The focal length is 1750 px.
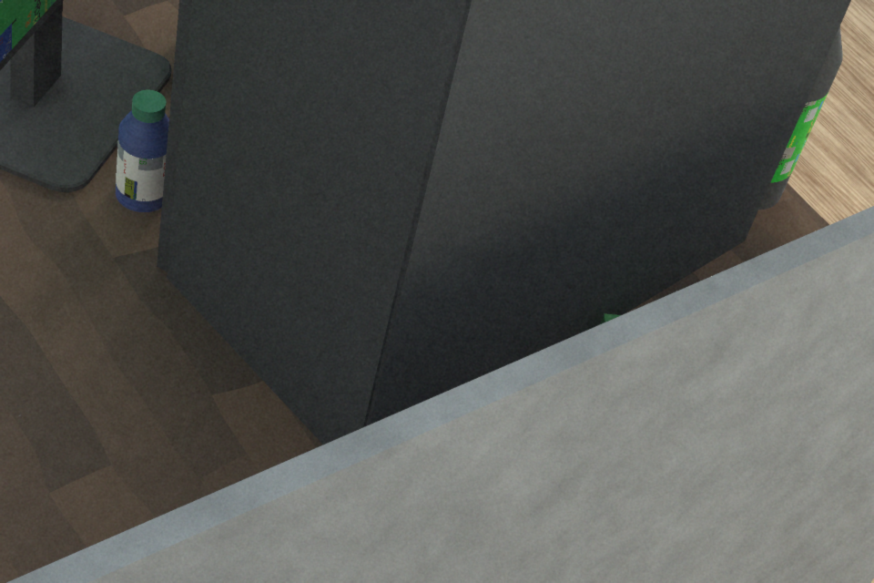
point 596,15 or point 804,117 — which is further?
point 804,117

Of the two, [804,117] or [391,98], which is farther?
[804,117]

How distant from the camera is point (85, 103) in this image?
171.9 centimetres

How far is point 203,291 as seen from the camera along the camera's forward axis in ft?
5.10

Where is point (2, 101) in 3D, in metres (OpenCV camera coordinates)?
(-0.422, -0.184, 1.701)

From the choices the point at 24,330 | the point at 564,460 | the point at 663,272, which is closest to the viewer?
the point at 564,460

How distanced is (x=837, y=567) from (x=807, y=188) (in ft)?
4.08

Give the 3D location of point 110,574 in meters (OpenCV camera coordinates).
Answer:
(-0.176, 0.153, 0.947)

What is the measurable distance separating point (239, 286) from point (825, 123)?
5.989 feet

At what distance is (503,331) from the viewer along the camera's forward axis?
4.918 ft

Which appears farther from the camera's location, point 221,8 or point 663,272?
point 663,272

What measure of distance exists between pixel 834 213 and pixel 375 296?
1.75 metres

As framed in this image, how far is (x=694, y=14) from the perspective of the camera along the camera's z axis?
1.34 metres

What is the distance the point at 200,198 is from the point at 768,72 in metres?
0.50

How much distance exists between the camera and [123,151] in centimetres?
160.2

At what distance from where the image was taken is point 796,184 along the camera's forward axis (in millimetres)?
2965

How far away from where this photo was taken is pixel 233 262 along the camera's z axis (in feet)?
4.89

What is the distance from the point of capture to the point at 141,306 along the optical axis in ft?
5.16

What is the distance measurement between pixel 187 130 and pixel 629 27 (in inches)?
15.49

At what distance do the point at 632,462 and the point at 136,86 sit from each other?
725 millimetres

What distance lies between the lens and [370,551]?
112.1 cm

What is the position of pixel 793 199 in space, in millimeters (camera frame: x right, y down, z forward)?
(371, -96, 1824)

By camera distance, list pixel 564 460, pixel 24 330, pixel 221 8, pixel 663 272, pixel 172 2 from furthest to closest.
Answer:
pixel 172 2 → pixel 663 272 → pixel 24 330 → pixel 221 8 → pixel 564 460
